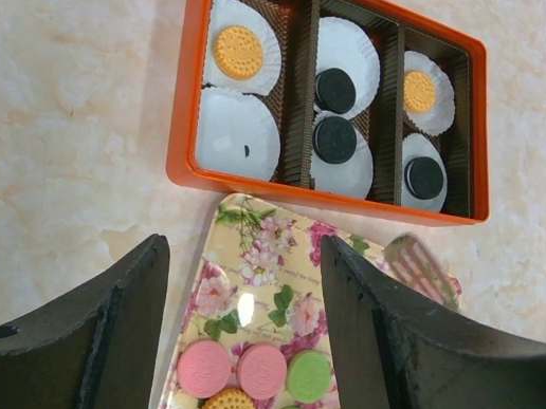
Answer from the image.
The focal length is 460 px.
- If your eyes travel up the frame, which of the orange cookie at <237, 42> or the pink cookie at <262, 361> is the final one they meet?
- the orange cookie
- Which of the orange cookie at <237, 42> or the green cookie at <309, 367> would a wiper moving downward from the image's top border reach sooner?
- the orange cookie
